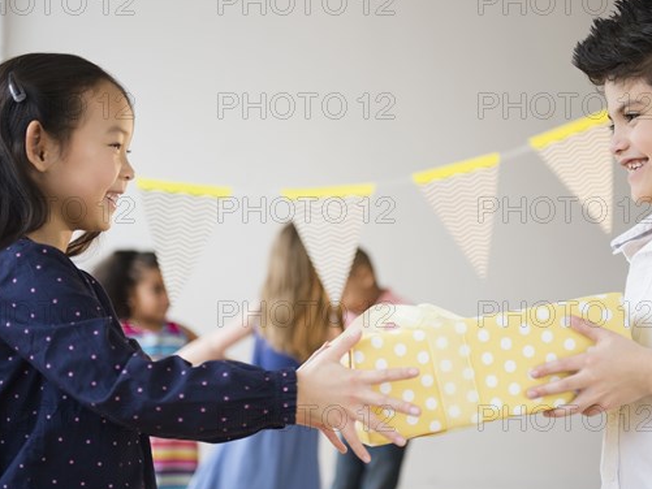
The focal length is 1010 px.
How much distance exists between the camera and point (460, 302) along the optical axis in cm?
465

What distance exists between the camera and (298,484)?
2681mm

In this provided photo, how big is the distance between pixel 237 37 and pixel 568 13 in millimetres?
1538

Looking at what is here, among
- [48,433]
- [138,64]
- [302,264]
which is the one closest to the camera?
[48,433]

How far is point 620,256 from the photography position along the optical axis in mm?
4589

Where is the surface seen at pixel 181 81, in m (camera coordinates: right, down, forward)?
(-0.66, -0.74, 4.58)

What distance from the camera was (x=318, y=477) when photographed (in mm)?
2744

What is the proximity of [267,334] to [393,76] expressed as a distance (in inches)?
82.9

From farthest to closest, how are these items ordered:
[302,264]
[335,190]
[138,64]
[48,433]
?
[138,64], [302,264], [335,190], [48,433]

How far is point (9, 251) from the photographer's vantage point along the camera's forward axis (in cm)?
113

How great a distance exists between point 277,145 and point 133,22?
2.79ft

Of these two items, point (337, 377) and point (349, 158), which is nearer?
point (337, 377)

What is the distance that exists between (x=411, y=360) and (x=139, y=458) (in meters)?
0.34

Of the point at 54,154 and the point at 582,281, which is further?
the point at 582,281

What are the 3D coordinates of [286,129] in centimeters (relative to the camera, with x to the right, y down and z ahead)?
(-18, -53, 462)

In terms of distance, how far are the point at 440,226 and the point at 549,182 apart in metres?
0.55

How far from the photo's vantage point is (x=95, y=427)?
112 centimetres

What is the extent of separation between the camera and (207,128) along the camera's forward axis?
4595 millimetres

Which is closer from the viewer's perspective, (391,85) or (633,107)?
(633,107)

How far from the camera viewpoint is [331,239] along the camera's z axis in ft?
7.78

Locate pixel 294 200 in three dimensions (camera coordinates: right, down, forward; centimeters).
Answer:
(-8, -11, 244)

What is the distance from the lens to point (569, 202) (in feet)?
15.5

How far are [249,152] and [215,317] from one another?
0.77 meters
